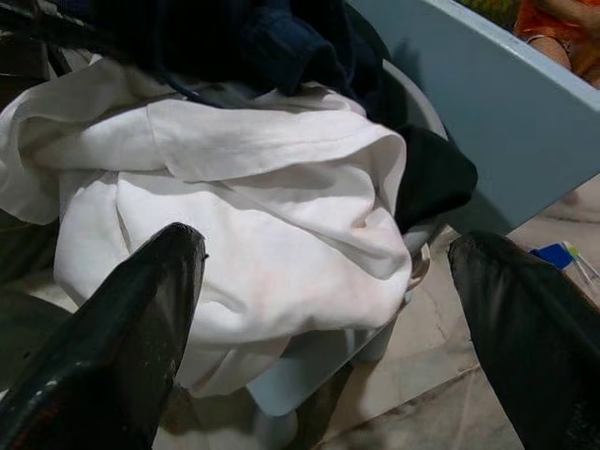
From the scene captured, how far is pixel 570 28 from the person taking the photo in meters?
0.91

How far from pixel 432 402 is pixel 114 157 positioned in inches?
32.04

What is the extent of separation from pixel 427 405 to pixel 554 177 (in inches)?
25.00

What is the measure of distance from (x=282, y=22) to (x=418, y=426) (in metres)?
0.81

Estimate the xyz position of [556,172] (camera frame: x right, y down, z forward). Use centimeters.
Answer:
(22.1, -4.2, 32.4)

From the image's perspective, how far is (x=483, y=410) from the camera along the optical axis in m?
0.80

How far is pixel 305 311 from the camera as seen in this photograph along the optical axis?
190mm

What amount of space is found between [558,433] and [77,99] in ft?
0.89

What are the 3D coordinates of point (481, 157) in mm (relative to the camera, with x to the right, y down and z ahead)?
(179, -63, 372)

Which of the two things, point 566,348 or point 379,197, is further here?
point 379,197

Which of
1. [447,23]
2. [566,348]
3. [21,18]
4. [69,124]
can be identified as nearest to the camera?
[566,348]

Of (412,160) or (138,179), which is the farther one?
(412,160)

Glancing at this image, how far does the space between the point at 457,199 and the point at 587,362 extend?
220 millimetres

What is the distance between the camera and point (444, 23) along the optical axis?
0.34m

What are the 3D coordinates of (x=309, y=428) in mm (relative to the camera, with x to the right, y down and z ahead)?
(18, 416, 754)

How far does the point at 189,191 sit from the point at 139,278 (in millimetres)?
157

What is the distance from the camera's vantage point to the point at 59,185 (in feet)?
0.83

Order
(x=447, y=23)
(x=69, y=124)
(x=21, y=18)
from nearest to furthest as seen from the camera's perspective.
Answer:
(x=21, y=18), (x=69, y=124), (x=447, y=23)

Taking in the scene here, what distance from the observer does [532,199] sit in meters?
0.35

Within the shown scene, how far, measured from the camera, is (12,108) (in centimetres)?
22.3

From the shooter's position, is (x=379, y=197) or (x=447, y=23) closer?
(x=379, y=197)

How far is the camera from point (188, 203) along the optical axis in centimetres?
21.7

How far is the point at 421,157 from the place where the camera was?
0.26 meters
